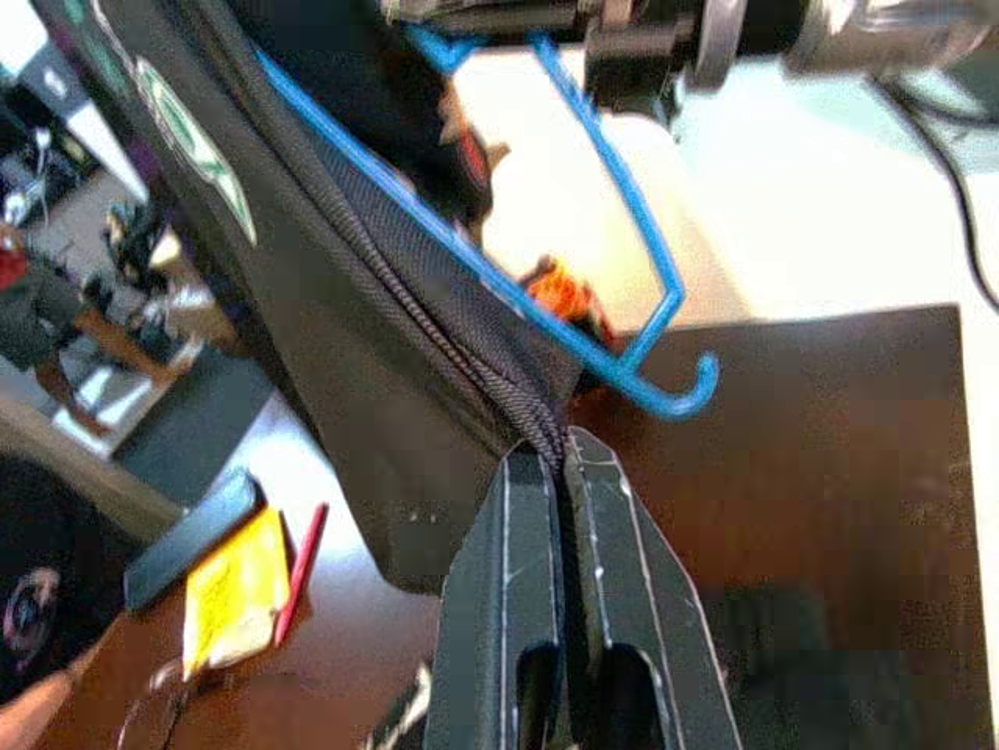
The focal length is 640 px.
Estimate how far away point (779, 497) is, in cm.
40.2
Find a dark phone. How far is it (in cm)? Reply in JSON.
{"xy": [220, 514], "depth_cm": 68.9}
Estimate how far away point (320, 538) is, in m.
0.592
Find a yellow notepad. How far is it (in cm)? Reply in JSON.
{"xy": [238, 589], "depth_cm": 59.1}
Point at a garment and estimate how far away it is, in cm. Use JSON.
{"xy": [64, 555], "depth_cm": 79.9}
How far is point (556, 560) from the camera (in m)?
0.069
